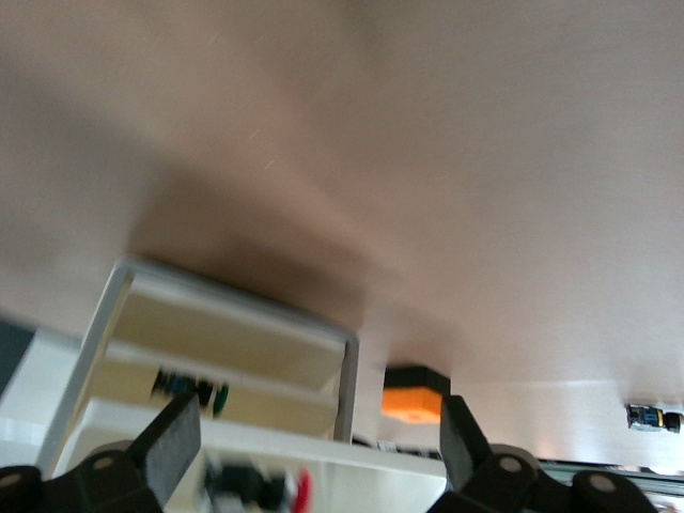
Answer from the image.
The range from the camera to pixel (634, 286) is 332 millimetres.
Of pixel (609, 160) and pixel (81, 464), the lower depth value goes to pixel (81, 464).
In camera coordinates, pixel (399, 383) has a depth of 613 millimetres.
